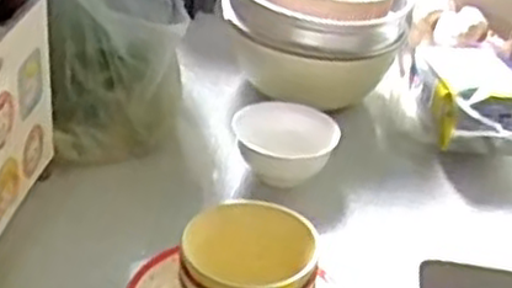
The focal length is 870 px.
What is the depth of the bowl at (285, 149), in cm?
106.8
